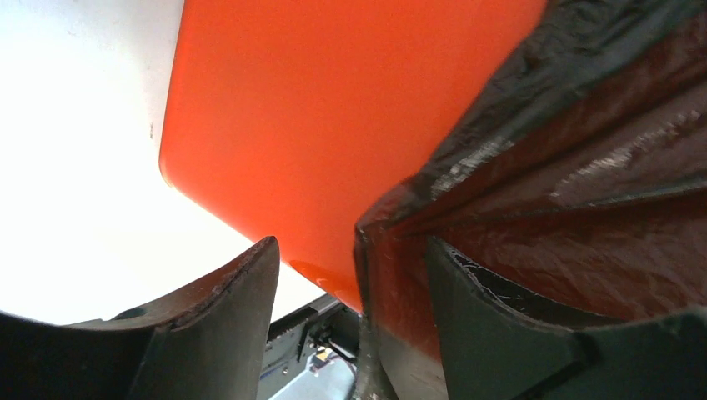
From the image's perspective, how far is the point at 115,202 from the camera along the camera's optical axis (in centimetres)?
23.4

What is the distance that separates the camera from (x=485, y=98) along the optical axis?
121 millimetres

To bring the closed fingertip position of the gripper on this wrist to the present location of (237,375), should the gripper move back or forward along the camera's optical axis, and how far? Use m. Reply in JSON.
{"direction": "back", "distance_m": 0.054}

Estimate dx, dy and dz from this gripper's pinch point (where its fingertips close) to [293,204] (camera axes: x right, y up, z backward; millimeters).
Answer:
(-27, 16, -20)

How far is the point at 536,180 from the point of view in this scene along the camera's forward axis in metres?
0.119

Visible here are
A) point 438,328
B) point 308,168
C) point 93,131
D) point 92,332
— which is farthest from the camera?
point 93,131

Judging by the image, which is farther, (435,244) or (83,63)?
(83,63)

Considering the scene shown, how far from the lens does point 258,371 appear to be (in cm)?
11.8

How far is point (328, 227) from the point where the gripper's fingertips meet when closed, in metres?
0.015

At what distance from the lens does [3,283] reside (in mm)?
197

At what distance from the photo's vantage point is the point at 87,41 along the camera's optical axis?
18.9 cm

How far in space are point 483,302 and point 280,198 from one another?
0.116 meters

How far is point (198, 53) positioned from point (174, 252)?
0.534 ft

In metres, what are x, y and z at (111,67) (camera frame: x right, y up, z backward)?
(-0.140, 0.077, -0.203)

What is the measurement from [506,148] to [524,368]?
0.075 metres

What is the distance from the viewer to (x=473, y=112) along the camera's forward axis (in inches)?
4.83

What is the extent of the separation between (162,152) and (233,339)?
0.190 metres

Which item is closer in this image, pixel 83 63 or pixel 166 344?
pixel 166 344

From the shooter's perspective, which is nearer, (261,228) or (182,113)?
(261,228)

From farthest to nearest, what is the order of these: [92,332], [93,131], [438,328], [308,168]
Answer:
[93,131]
[308,168]
[438,328]
[92,332]

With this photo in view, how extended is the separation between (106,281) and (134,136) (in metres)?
0.105

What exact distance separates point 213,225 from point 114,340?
0.284 metres

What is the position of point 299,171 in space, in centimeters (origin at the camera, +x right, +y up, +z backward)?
(-2.6, 1.4, -16.6)

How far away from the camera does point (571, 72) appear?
0.106m

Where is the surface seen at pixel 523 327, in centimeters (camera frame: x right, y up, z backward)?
(2.9, -2.2, -6.2)

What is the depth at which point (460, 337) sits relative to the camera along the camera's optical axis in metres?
0.100

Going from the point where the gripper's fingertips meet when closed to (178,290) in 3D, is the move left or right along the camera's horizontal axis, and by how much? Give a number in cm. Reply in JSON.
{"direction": "left", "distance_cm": 4.4}
